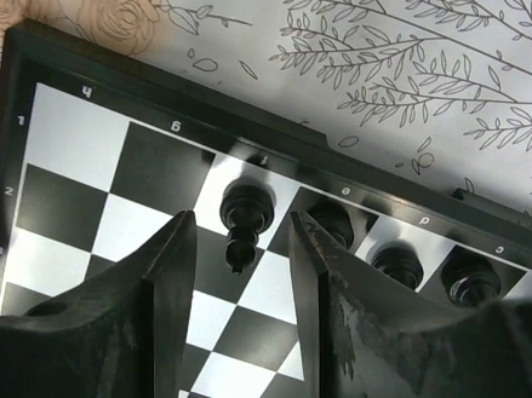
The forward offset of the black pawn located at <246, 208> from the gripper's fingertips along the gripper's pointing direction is 1.2 cm.
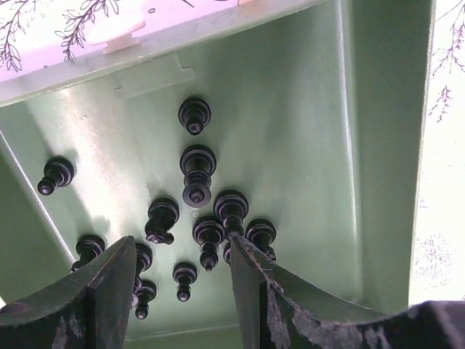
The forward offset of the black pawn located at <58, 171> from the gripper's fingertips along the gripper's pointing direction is 4.8 cm.
